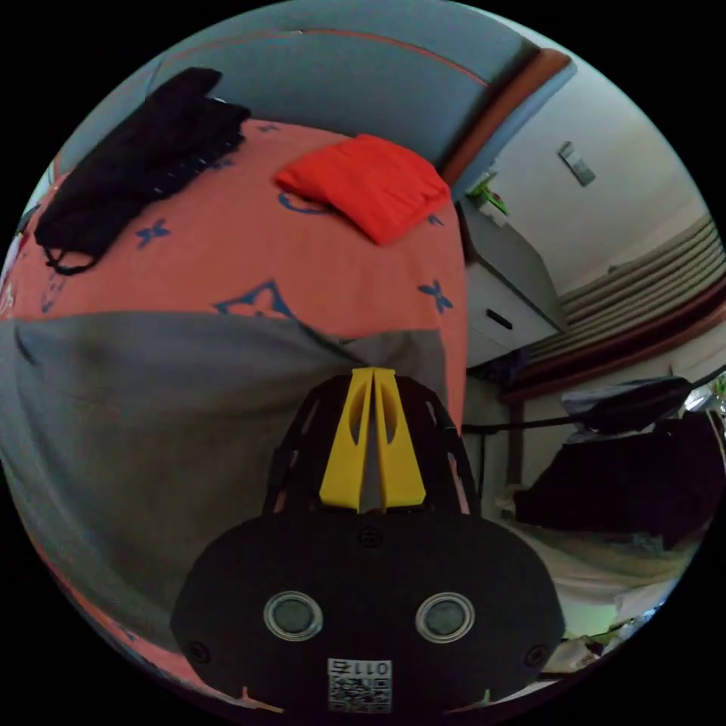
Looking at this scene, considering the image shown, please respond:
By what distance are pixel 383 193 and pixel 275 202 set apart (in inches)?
5.89

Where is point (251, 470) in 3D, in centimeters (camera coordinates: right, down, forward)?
(-8.3, 7.4, 13.3)

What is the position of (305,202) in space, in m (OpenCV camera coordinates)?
(-0.081, -0.229, 0.231)

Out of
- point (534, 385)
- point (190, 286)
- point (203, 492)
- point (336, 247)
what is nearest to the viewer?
point (203, 492)

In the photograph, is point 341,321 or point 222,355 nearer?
point 222,355

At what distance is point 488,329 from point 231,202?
2.707 feet

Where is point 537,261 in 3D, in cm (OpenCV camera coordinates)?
(74.2, -46.3, 65.3)

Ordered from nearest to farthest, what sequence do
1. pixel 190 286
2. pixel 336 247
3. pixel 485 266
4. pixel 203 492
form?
pixel 203 492
pixel 190 286
pixel 336 247
pixel 485 266

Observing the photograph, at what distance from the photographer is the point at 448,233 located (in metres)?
0.33

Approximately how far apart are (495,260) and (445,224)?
0.22 meters

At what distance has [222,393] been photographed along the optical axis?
5.44 inches

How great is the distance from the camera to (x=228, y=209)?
191 millimetres

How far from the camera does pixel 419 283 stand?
0.825 ft

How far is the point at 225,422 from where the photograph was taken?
0.443 feet

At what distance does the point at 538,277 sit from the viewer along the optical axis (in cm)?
58.5

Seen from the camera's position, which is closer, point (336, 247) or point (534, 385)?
point (336, 247)

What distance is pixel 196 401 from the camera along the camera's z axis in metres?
0.13

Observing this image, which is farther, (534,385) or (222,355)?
(534,385)

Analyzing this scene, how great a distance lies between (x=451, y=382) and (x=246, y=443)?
21.3 cm

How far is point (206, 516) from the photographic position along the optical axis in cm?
10.9

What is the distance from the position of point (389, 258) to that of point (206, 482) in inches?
11.81

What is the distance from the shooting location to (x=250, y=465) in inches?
5.27

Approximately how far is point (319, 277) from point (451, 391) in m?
0.19
